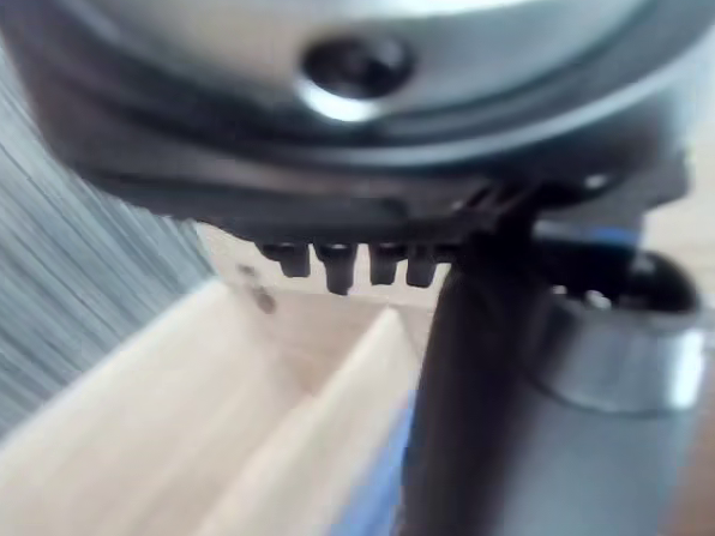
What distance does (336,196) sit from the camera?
0.054m

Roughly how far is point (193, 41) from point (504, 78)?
1.52 inches

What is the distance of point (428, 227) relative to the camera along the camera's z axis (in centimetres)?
6.3

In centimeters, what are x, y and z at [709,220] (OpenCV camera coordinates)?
(20.9, -2.8, 20.8)

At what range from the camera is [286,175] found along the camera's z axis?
0.170 ft

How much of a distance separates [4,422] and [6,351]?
4.00 inches

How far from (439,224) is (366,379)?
1.183 ft

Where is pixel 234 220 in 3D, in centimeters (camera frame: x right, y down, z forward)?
(-2.1, -0.8, 6.3)

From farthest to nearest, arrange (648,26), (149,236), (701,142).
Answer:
1. (149,236)
2. (701,142)
3. (648,26)

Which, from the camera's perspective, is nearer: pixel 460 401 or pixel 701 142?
pixel 460 401

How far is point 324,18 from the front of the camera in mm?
44

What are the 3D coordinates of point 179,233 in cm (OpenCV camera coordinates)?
(-32.1, -6.0, 66.0)

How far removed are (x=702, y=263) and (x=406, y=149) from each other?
0.894 ft

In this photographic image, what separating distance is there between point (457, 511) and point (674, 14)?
6.6cm

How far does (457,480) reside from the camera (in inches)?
2.06

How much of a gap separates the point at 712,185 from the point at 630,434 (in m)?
0.240

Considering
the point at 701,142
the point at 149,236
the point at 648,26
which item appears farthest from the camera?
the point at 149,236

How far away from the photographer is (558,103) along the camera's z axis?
0.044 metres

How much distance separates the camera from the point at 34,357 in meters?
0.516

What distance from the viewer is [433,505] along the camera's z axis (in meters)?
0.058

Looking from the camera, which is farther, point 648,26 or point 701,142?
point 701,142

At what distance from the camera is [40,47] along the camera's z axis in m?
0.047
